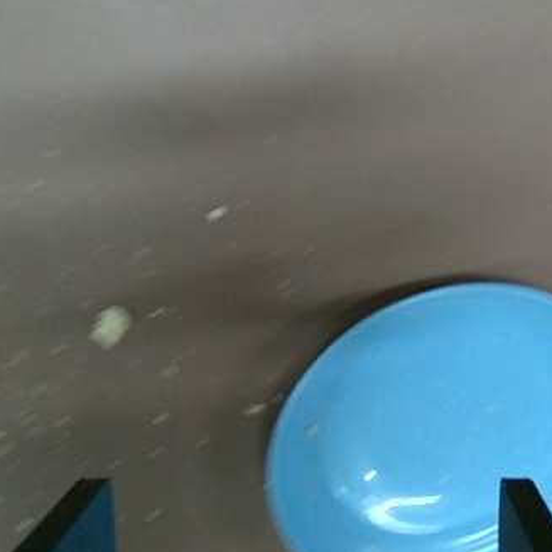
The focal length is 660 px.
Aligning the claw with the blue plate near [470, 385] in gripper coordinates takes 7.5 centimeters right and 3.0 centimeters down.
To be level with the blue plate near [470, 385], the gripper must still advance 18.9 centimeters.
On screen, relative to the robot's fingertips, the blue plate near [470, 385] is higher.
